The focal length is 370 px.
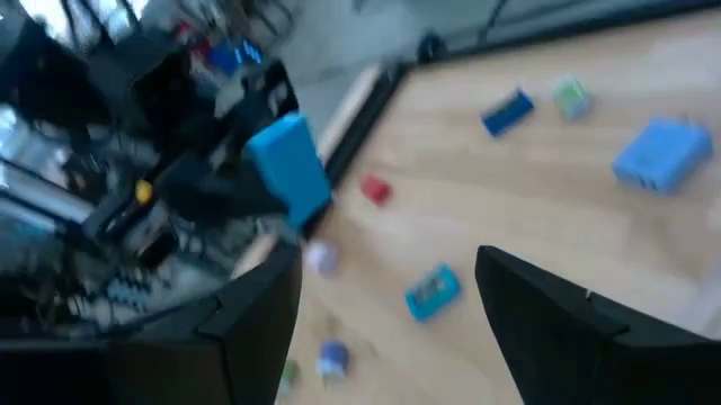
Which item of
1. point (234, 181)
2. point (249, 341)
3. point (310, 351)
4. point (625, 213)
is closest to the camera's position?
point (249, 341)

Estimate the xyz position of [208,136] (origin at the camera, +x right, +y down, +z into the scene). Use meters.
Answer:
(-0.108, -0.046, 0.265)

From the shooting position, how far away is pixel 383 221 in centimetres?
56.4

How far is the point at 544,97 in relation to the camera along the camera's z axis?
467 mm

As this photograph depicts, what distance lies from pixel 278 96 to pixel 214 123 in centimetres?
6.2

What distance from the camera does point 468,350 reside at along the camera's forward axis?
14.31 inches

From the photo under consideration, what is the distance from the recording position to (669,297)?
27.5 cm

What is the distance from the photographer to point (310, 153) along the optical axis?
0.23 m

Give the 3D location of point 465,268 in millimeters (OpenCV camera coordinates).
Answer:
(122, 77, 415)

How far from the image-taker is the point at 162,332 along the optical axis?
2.33 inches

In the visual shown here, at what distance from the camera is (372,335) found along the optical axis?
45.9 cm

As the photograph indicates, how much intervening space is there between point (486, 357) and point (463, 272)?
0.10 m

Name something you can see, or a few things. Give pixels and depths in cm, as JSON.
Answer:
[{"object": "teal block", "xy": [291, 169], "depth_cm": 21.9}]

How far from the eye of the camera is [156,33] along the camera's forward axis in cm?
23.9

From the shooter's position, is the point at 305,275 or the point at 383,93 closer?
the point at 305,275

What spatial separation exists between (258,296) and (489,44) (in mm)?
631

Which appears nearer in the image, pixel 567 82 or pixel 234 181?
pixel 234 181

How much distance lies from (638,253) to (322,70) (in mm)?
4073
